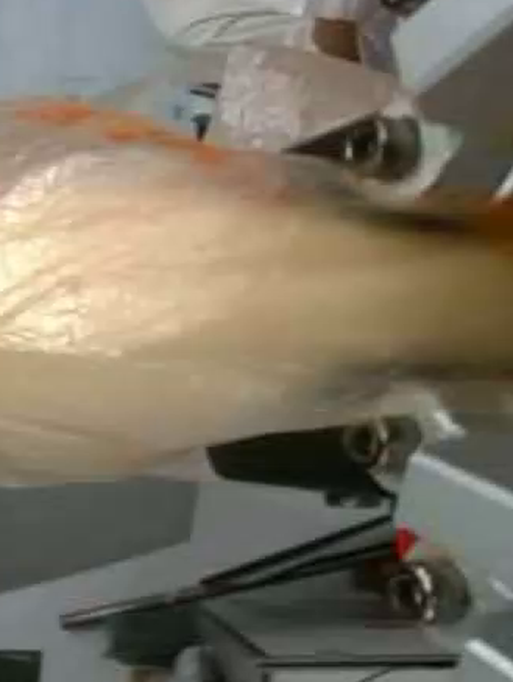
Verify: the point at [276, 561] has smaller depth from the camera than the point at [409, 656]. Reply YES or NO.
NO

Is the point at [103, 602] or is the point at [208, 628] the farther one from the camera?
The point at [103, 602]

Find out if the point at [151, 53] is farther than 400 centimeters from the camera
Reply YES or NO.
NO

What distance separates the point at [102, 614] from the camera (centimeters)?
Approx. 265 centimeters

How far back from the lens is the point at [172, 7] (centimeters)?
Approx. 180 centimeters

